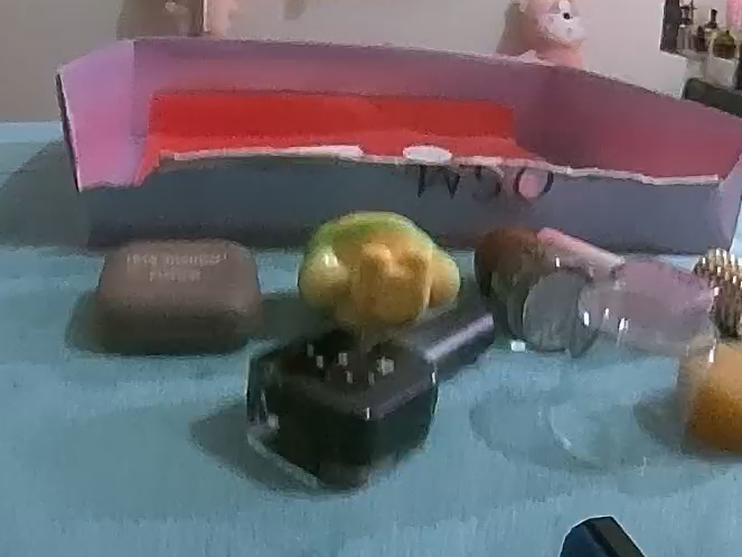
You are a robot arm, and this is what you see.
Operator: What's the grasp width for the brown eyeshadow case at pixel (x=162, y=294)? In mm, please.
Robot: Looks like 47 millimetres.
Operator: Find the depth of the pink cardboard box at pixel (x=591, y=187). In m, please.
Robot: The camera is 0.262 metres from the pink cardboard box at pixel (x=591, y=187).
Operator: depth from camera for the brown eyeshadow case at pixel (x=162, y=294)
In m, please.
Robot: I'd say 0.191 metres.
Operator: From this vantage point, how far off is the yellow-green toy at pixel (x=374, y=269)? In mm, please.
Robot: Its depth is about 184 millimetres.
